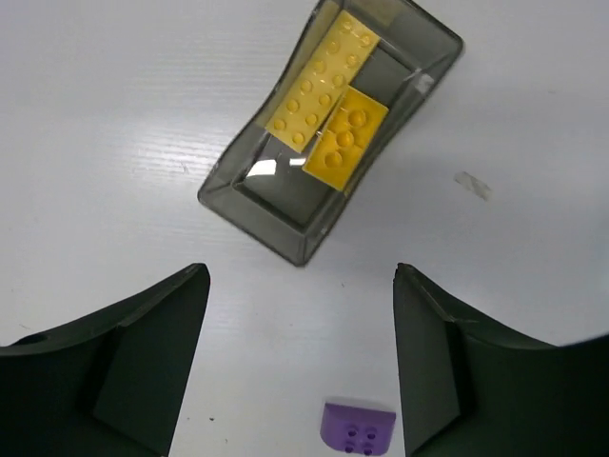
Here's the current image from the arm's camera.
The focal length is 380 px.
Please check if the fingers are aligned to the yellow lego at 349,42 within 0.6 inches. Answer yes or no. No
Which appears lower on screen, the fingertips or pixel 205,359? In the picture, pixel 205,359 appears lower than the fingertips.
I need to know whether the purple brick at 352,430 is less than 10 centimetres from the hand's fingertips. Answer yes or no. No
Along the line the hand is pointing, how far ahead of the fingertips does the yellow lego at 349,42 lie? 17.6 centimetres from the fingertips.
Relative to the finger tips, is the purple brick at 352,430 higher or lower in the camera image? The purple brick at 352,430 is lower in the camera image.
